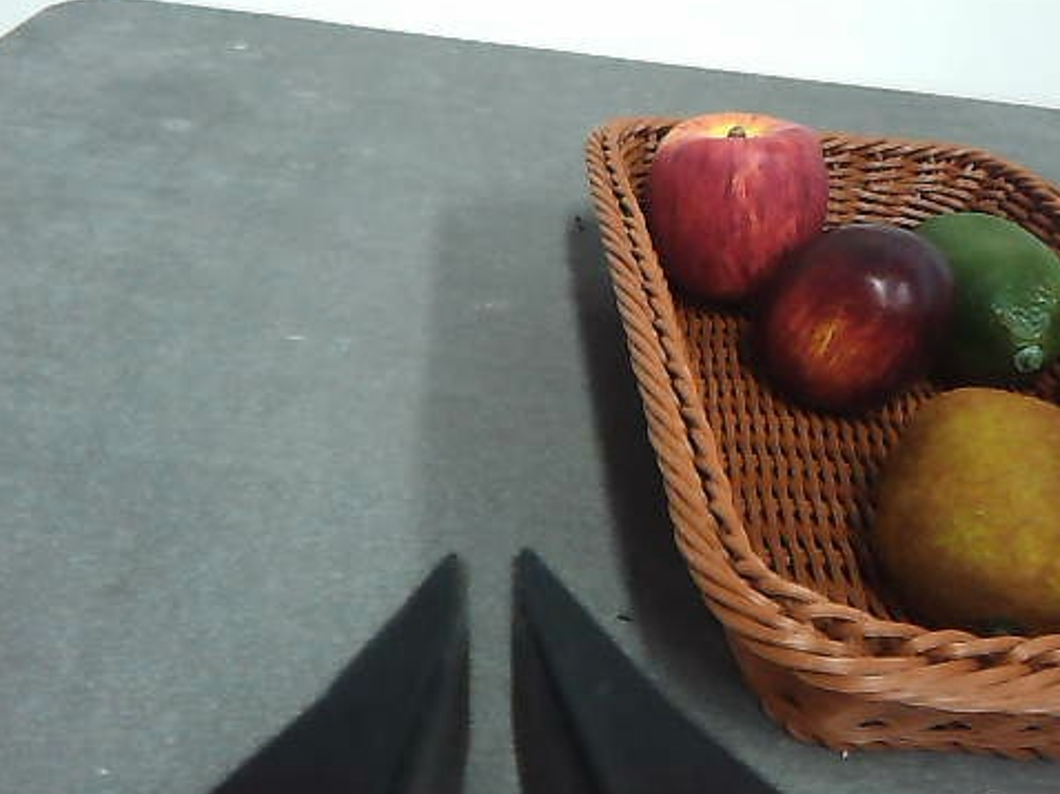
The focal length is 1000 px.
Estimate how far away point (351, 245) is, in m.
0.429
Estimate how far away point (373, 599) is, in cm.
26.6
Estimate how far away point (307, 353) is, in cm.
35.8
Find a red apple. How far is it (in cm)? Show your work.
Location: (737, 182)
Endpoints: (737, 114), (737, 298)
Span in the image = 298 - 114 = 184 px
Real span ≈ 7.0 cm
Distance from the camera = focal length × real span / span in the image = 1000 × 7.0 / 184 = 38.0 cm
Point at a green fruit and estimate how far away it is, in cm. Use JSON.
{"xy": [1014, 293], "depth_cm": 34.2}
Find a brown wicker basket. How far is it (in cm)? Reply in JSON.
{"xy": [768, 477], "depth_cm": 31.6}
